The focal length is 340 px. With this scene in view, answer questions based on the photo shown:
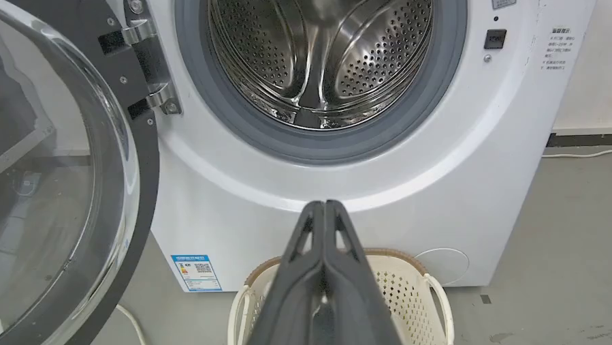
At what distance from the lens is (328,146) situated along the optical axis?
48.8 cm

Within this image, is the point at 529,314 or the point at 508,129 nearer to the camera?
the point at 508,129

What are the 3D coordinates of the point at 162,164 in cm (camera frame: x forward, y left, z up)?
(49.6, 20.7, 1.0)

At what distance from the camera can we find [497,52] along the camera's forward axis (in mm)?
384

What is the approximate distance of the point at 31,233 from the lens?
12.89 inches

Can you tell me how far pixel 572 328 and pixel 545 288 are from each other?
9.0 cm

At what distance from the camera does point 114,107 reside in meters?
0.288

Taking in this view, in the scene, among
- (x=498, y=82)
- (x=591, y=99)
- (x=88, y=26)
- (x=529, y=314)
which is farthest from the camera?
(x=591, y=99)

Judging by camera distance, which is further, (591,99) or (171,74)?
(591,99)

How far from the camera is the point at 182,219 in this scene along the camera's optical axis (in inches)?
21.91

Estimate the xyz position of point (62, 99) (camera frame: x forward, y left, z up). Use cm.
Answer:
(30.6, 21.4, 6.4)

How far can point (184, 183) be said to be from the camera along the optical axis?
51.2 cm

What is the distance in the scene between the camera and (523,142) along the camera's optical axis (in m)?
0.424

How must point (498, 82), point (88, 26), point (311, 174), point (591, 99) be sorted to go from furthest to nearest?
1. point (591, 99)
2. point (311, 174)
3. point (498, 82)
4. point (88, 26)

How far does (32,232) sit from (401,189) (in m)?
0.443

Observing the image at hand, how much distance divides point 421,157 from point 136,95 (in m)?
0.374

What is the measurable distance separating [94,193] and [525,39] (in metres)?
0.502

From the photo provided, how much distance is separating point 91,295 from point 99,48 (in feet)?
0.773

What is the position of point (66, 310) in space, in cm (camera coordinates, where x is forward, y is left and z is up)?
(28.6, 20.5, -11.8)

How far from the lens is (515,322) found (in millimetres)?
570

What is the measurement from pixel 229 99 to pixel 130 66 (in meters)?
0.118

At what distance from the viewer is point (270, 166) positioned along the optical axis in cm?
50.5
